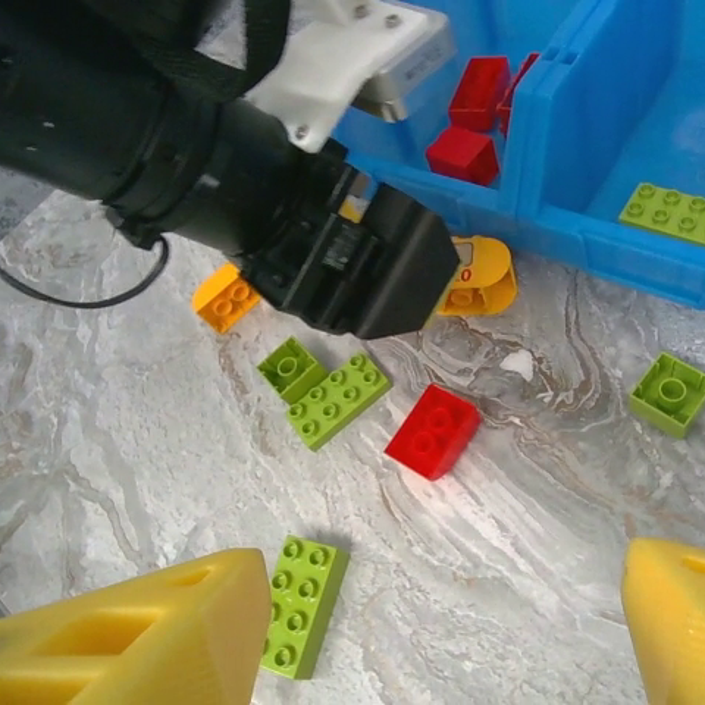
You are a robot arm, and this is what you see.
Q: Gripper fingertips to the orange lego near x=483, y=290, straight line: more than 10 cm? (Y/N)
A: Y.
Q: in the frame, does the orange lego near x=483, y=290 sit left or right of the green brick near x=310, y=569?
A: Right.
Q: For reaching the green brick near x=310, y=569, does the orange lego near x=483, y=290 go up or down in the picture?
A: Down.
